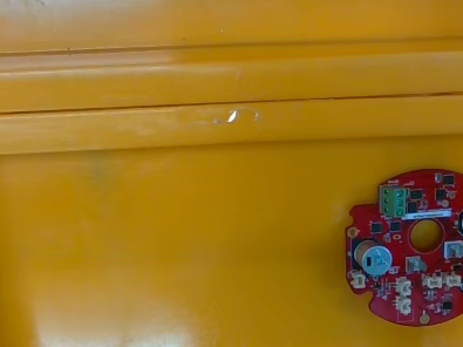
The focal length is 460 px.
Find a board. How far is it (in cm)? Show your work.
Position in the image: (424, 246)
Opposite edges: (426, 169), (426, 325)
Span in pixels = 325 - 169 = 156 px
Real span ≈ 9.0 cm
Depth = focal length · real span / span in pixels = 460 · 9.0 / 156 = 26.5 cm
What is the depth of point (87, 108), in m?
0.170
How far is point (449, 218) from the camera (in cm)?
25.5
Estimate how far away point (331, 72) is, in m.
0.170
